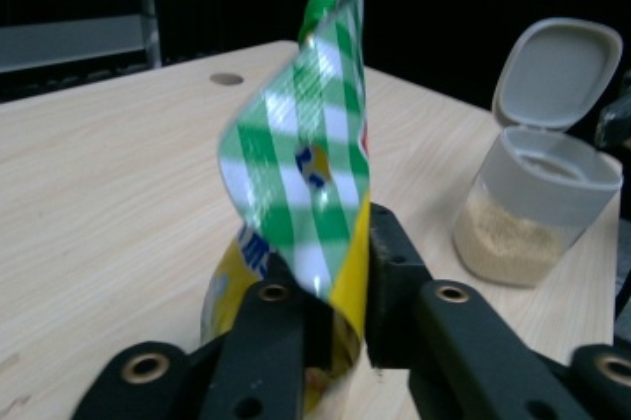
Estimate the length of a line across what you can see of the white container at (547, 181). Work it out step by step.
True size ≈ 19.6 cm
Opposite edges: (513, 284), (593, 24)
Size in pixels = √((593 - 513)² + (284 - 24)²) = 272 px
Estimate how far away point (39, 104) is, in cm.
43.1
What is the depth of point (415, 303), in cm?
7.2
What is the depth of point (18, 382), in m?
0.201
